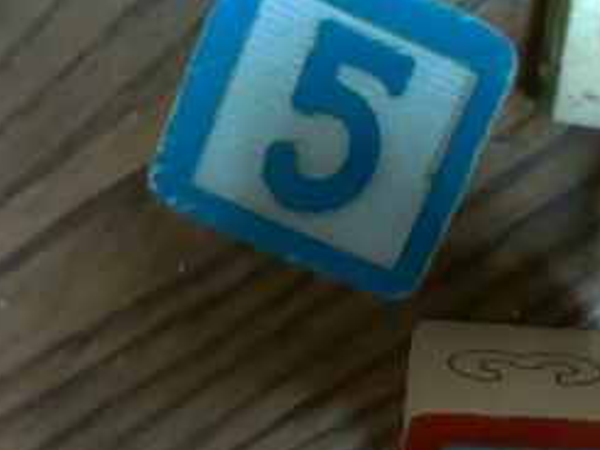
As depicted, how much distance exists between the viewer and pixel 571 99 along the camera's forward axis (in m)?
0.077

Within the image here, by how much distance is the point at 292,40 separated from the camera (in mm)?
81

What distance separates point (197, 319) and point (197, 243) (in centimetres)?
1.1

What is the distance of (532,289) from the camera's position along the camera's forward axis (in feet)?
0.367

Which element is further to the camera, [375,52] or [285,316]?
[285,316]

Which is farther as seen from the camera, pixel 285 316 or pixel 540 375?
pixel 285 316

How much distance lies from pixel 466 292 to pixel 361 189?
0.125 ft

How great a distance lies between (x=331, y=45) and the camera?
3.14 inches

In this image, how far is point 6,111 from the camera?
0.120 metres

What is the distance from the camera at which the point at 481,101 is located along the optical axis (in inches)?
3.08

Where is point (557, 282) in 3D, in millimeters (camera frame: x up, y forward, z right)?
(-8, 111, 37)

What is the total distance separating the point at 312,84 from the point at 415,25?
0.012 metres

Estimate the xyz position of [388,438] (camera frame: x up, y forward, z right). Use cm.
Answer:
(-3.2, 12.1, 1.3)

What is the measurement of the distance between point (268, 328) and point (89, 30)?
47mm

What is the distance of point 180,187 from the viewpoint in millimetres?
86

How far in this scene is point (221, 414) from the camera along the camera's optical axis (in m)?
0.124

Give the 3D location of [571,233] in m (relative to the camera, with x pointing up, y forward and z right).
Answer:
(-0.001, 0.109, 0.039)

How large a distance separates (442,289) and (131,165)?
0.047m

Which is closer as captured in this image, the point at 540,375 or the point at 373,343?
the point at 540,375

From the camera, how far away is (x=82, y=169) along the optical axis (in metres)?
0.120

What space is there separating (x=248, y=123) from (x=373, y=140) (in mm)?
13
